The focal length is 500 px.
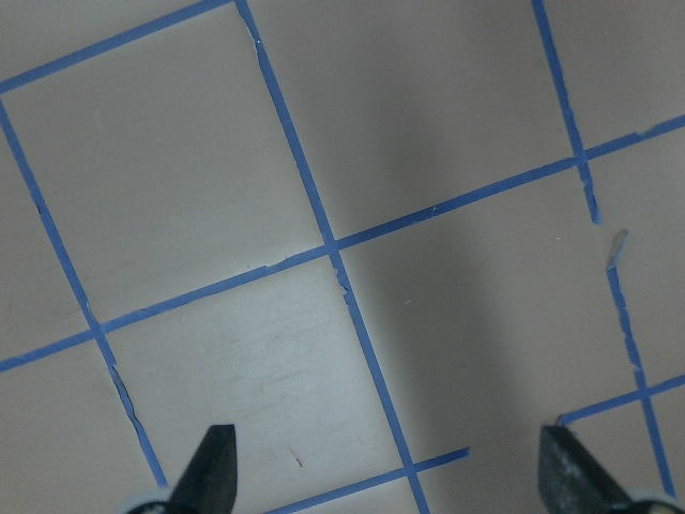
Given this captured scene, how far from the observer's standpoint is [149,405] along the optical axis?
1.601 feet

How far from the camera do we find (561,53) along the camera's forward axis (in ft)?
1.440

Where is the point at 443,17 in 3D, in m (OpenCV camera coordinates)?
(0.086, -0.211, 0.435)

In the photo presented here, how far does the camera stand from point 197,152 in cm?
45.2

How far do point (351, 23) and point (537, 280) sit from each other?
289 millimetres

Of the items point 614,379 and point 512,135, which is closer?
point 512,135

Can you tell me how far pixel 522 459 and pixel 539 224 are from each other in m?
0.236

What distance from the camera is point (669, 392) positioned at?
0.486m

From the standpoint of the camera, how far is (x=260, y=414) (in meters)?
0.489

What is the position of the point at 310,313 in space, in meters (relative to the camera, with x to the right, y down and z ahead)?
(-0.033, 0.052, 0.474)

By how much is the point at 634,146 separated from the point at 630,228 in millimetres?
75

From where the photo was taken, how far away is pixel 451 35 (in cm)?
43.7

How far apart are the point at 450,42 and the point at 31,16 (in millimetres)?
369

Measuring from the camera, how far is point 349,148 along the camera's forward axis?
0.452 m

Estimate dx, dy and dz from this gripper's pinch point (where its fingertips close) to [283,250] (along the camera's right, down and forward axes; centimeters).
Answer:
(-7.1, -6.6, 30.5)

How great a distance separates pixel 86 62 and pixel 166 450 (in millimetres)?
373

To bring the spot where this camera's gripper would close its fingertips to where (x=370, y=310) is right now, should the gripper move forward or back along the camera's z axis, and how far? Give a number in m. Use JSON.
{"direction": "forward", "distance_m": 0.313}

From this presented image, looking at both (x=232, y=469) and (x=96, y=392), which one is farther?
(x=96, y=392)

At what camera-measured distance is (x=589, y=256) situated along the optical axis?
0.466 metres

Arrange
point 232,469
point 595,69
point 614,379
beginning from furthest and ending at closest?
point 614,379 > point 595,69 > point 232,469

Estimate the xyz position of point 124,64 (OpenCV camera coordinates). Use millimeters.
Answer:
(-196, -173, 440)

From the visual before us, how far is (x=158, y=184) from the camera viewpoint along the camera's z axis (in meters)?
0.456

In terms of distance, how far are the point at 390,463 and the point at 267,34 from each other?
0.422 meters

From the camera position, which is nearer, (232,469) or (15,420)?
(232,469)

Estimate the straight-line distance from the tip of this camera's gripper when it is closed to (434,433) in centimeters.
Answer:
35.9

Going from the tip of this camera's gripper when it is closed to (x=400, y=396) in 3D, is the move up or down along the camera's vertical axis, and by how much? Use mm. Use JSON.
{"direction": "down", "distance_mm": 77}

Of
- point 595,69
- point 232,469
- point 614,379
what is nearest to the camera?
point 232,469
